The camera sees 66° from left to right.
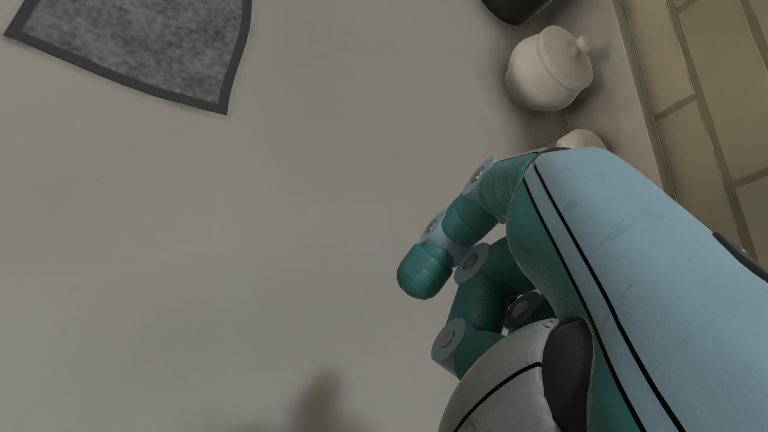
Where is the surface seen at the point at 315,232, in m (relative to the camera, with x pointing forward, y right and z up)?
(0.461, -0.053, -0.013)

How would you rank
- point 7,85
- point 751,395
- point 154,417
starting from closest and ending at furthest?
point 751,395 < point 154,417 < point 7,85

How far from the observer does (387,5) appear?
2.009ft

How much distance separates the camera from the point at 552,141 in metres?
0.69

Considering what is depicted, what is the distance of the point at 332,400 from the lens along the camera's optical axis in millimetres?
418

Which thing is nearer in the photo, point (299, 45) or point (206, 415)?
point (206, 415)

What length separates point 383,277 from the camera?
48.1cm

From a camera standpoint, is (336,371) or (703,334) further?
(336,371)

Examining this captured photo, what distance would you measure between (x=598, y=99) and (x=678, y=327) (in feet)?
2.16

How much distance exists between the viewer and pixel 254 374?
1.292 ft

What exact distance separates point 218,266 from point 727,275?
0.36m

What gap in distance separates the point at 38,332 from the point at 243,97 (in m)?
0.23

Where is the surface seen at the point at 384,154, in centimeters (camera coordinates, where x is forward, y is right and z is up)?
(53.2, 0.0, 5.5)

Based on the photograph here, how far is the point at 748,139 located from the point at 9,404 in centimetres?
61.5

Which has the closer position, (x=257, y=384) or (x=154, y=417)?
(x=154, y=417)

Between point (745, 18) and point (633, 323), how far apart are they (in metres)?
0.62

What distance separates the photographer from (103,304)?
35.9 centimetres

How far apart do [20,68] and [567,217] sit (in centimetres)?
39.4

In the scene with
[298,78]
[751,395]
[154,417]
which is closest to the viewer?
[751,395]

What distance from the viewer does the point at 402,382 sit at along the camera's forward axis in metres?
0.46

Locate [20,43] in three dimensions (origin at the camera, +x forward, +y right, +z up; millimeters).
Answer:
(389, -239, 113)

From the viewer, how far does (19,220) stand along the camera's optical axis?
0.35 metres

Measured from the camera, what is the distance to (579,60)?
24.97 inches
